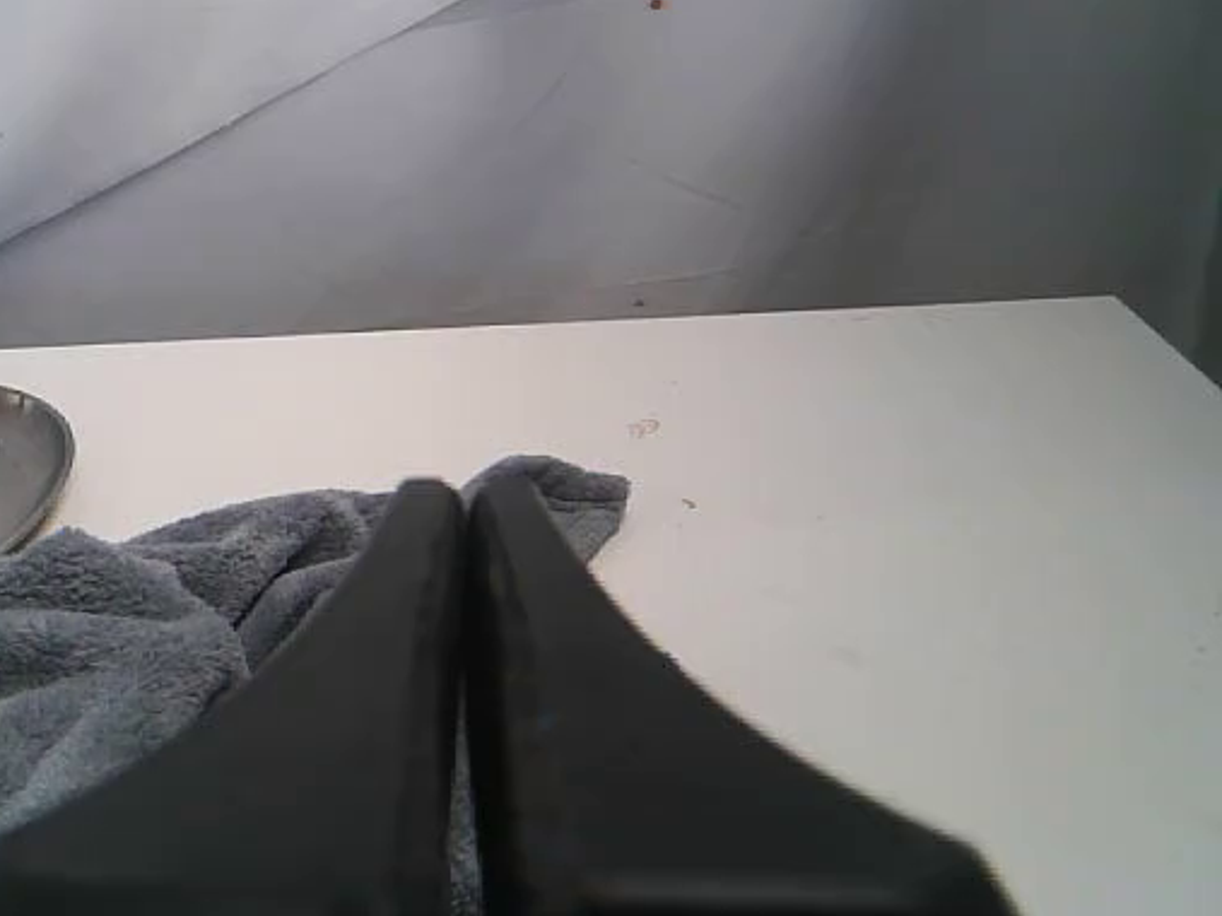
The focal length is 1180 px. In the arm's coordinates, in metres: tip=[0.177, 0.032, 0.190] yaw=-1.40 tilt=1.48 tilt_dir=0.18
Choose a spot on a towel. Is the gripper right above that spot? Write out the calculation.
Towel: at (20, 690)
Spot straight below the gripper: below the picture
Gap right in the picture ≈ -0.122 m
Gap up in the picture ≈ 0.145 m
Picture right, in the arm's axes = (cos(yaw), sin(yaw)) = (cos(-1.40), sin(-1.40)) = (0.170, -0.985)
Picture up, in the arm's axes = (-sin(yaw), cos(yaw)) = (0.985, 0.170)
Move = gap right · picture right + gap up · picture up = -0.122 · (0.170, -0.985) + 0.145 · (0.985, 0.170) = (0.122, 0.145) m
New position = tip + move = (0.177, 0.032) + (0.122, 0.145) = (0.299, 0.177) m
Length of the move = √(0.122² + 0.145²) = 0.189 m
Lined up (within 0.02 m)? 0.189 ≥ 0.02, so no
